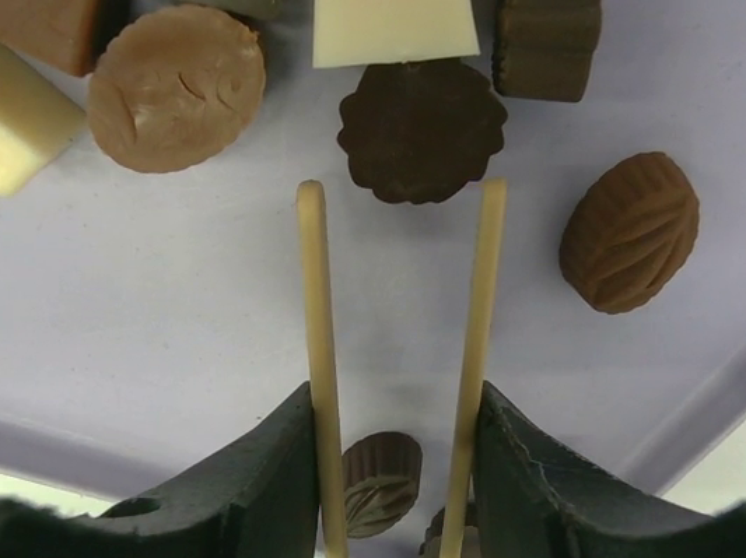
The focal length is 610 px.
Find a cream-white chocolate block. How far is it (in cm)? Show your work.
Pixel: (382, 24)
Endpoints: (315, 26), (473, 26)
Size in the image = 473 - 315 = 158 px
True size ≈ 2.5 cm
Distance = focal length × true size / size in the image = 610 × 2.5 / 158 = 9.7 cm
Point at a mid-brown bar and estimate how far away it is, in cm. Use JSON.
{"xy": [58, 21], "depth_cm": 9.5}
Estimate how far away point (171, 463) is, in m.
0.180
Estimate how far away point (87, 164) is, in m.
0.127
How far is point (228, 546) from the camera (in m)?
0.063
